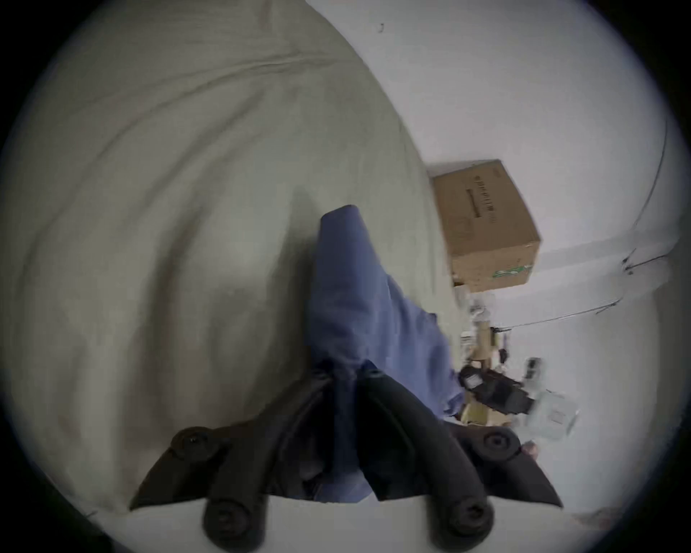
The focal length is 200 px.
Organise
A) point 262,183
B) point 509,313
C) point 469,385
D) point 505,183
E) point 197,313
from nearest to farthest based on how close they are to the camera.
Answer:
point 197,313 < point 262,183 < point 469,385 < point 505,183 < point 509,313

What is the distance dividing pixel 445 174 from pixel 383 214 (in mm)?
1177

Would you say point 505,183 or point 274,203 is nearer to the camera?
point 274,203

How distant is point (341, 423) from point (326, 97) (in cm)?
30.7

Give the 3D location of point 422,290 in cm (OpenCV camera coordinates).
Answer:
(13.8, 2.4, 35.2)

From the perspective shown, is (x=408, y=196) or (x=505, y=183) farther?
(x=505, y=183)

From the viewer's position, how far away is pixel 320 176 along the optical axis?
149 millimetres

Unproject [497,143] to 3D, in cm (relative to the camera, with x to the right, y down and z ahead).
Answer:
(86.6, -76.6, 79.2)

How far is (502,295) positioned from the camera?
2160mm

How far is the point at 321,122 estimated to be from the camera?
0.166 meters

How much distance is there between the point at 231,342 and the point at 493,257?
1089mm

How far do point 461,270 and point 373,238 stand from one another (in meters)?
0.974

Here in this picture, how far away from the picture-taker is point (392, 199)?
0.299m

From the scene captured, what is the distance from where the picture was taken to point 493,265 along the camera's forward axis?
0.886m

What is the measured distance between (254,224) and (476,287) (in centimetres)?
136.2

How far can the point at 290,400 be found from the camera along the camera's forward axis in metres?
0.068

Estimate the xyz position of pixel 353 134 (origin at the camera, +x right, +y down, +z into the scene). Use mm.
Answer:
(10, -186, 225)

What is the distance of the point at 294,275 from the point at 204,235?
0.173 feet

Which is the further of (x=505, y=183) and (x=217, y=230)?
(x=505, y=183)

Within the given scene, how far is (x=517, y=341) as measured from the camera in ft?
7.380

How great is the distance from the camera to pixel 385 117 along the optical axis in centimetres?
45.1

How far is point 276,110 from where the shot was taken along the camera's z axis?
0.378 ft

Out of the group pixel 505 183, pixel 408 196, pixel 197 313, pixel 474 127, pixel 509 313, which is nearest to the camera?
pixel 197 313
